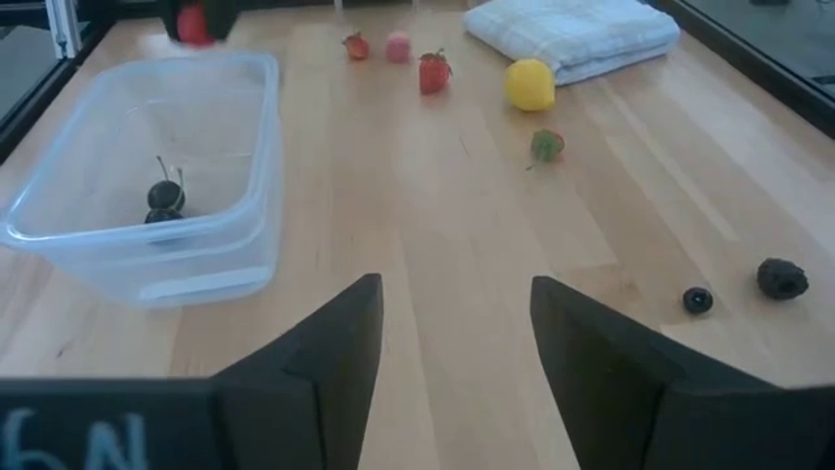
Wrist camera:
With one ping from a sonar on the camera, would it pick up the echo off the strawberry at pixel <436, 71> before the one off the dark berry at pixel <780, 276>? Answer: no
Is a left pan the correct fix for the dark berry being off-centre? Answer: no
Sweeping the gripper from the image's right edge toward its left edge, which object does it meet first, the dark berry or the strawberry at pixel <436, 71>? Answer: the dark berry
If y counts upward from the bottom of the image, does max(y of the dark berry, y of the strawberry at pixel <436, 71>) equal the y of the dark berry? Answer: no
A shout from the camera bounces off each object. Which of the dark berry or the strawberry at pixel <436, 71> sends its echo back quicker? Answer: the dark berry
